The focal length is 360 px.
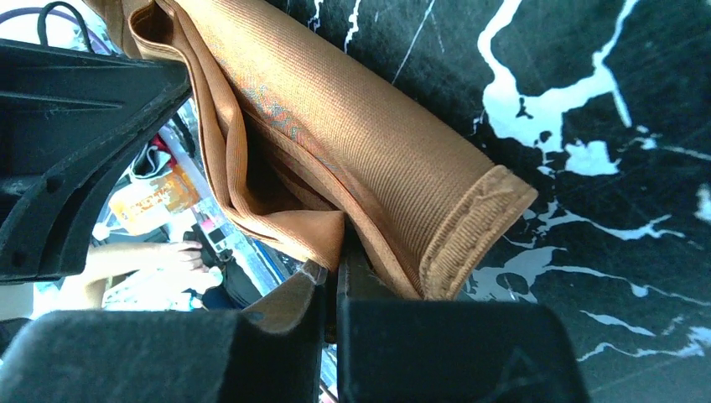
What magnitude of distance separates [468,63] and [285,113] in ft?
0.20

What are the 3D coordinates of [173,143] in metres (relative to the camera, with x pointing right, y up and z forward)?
(-0.317, 0.107, 0.627)

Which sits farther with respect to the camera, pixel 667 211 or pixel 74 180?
pixel 74 180

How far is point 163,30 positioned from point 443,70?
165mm

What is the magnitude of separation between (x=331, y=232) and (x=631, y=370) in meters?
0.08

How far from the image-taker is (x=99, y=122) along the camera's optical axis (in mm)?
167

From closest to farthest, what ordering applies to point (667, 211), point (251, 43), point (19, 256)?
point (667, 211), point (251, 43), point (19, 256)

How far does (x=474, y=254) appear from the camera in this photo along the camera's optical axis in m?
0.07

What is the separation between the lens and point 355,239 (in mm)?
129

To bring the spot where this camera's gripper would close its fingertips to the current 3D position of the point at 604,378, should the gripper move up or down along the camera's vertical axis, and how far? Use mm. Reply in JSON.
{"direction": "down", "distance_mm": 22}

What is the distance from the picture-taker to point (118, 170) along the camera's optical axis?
7.37 inches

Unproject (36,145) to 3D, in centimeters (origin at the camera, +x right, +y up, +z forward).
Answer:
(-14.1, 2.6, 15.9)

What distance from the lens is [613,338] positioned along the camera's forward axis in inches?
2.89

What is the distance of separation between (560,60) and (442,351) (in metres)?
0.05

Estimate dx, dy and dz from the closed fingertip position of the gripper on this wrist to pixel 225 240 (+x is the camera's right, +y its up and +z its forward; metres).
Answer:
(-0.295, -0.064, 0.695)

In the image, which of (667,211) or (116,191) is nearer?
(667,211)

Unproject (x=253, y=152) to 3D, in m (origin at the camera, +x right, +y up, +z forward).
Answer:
(-0.042, 0.022, 0.151)

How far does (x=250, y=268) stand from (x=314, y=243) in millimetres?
704

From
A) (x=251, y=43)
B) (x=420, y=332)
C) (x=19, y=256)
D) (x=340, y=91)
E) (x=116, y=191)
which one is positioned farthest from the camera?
(x=116, y=191)

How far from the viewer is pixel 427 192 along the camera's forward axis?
0.08m

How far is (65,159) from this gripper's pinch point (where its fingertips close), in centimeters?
12.5

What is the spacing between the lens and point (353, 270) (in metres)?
0.10

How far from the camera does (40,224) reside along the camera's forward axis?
156mm

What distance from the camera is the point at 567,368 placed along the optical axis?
0.099 ft

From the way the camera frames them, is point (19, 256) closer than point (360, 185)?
No

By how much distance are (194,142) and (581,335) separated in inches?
16.96

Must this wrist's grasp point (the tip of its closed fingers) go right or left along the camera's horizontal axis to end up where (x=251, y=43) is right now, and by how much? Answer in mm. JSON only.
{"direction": "left", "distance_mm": 24}
